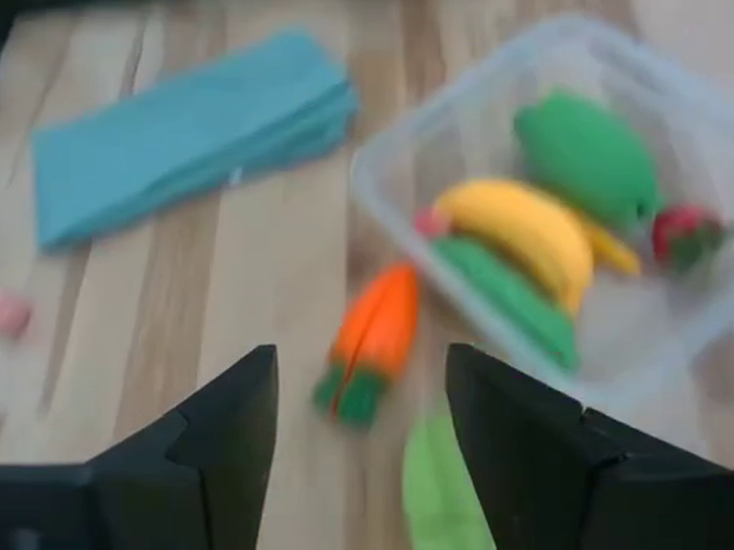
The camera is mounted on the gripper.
- Would the gripper's fingertips need to travel more than 99 millimeters in a straight line to reach the yellow banana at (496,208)?
= Yes.
- Horizontally, is the red strawberry at (690,231) to the left or right of the gripper in the frame?
= right
- Will the fingertips stop short of the red strawberry at (690,231) if the gripper is pushed forward 85 millimeters?
= Yes.
